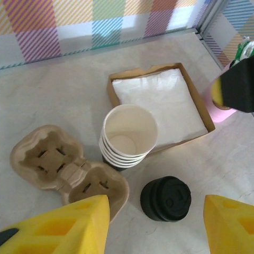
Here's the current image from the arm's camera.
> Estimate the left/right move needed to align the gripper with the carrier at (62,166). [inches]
About 7.1 in to the left, I think.
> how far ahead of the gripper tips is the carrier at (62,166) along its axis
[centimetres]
26.5 cm in the pointing direction.
